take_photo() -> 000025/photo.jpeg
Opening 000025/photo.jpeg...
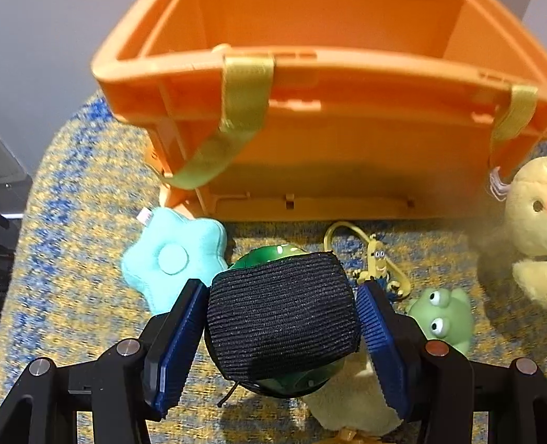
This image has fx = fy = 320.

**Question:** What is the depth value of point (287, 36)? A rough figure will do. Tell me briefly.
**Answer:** The camera depth at point (287, 36) is 0.27 m.

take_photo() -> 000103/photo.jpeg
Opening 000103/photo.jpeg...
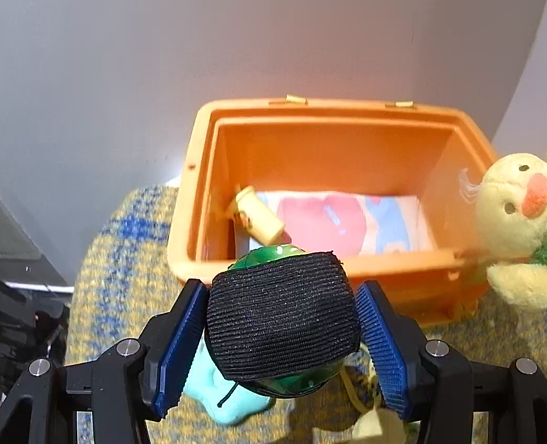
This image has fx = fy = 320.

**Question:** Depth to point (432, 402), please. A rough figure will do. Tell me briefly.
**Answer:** The camera's distance to point (432, 402) comes out to 0.05 m.

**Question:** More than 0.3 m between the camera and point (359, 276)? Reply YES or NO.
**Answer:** NO.

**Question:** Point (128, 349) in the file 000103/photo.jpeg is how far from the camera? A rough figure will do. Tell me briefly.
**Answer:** The depth of point (128, 349) in the file 000103/photo.jpeg is 0.07 m.

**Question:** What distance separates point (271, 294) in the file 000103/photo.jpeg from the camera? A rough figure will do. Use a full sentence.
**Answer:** Seen from the camera, point (271, 294) in the file 000103/photo.jpeg lies at a depth of 0.10 m.

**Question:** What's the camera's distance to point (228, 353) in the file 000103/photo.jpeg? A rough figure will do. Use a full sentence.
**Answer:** In camera coordinates, point (228, 353) in the file 000103/photo.jpeg has a depth of 0.10 m.

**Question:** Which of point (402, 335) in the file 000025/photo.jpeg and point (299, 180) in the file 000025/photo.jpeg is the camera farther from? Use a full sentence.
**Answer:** For point (402, 335) in the file 000025/photo.jpeg versus point (299, 180) in the file 000025/photo.jpeg, the deeper object is point (299, 180) in the file 000025/photo.jpeg.

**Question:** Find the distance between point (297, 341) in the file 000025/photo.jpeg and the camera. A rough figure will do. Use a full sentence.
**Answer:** The distance between the lens and point (297, 341) in the file 000025/photo.jpeg is 0.10 m.

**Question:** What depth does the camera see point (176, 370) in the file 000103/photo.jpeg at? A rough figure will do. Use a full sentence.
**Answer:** Point (176, 370) in the file 000103/photo.jpeg lies at roughly 0.07 m from the camera.

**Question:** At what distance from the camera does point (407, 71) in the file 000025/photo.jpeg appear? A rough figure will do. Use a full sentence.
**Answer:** Point (407, 71) in the file 000025/photo.jpeg lies at roughly 0.12 m from the camera.

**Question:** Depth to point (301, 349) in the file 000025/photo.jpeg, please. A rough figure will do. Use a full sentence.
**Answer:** The camera is separated from point (301, 349) in the file 000025/photo.jpeg by 0.10 m.

